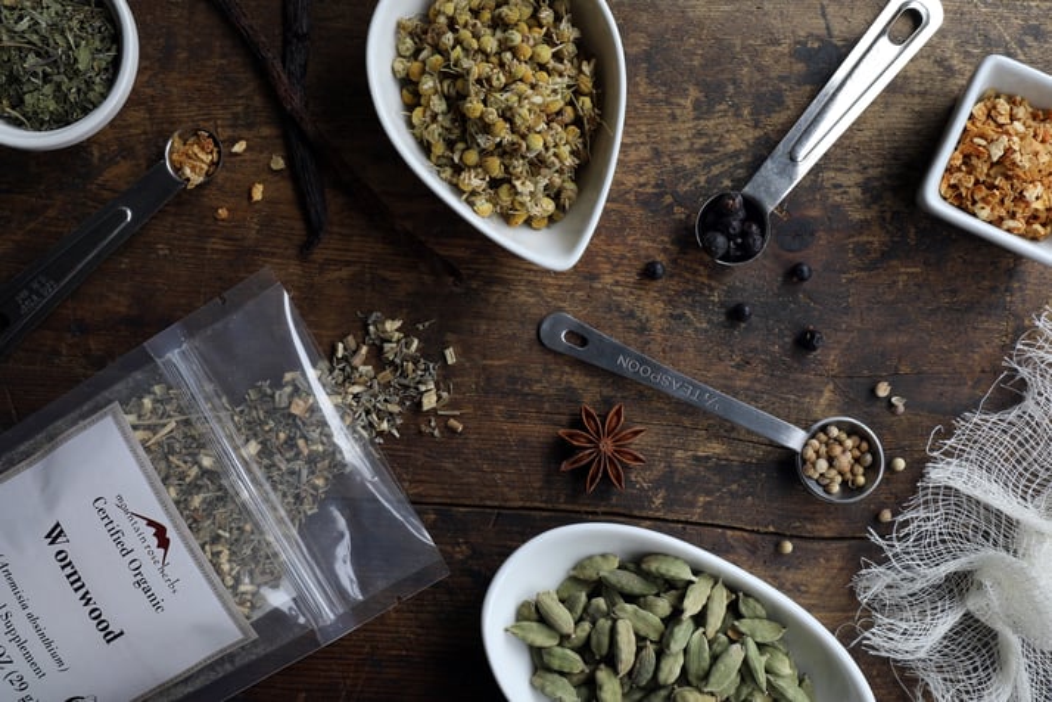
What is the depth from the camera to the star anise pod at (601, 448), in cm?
53.6
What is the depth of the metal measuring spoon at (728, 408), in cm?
53.8
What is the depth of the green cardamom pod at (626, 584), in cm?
52.0
